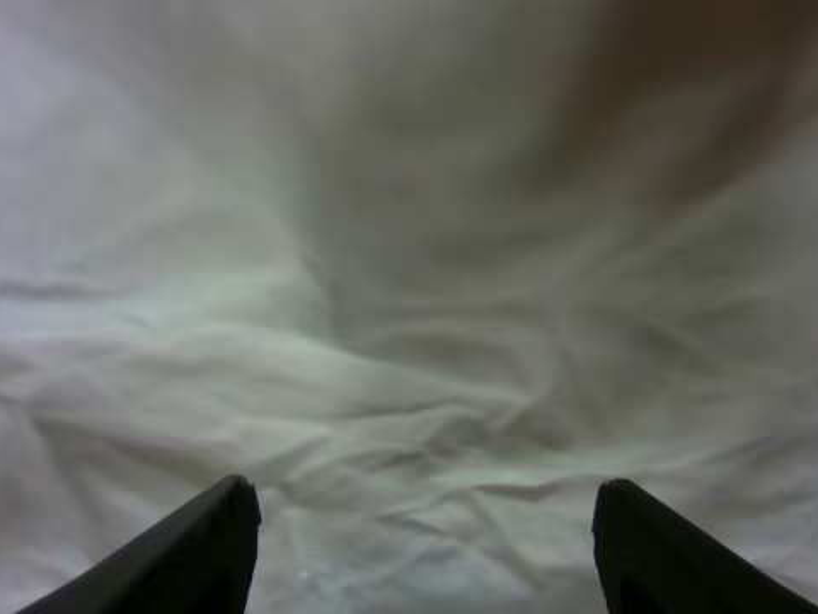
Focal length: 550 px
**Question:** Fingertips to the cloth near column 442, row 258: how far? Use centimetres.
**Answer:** 6.0 cm.

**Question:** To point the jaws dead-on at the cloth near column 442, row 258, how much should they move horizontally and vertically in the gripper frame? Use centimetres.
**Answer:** Right 0.4 cm, up 2.6 cm.

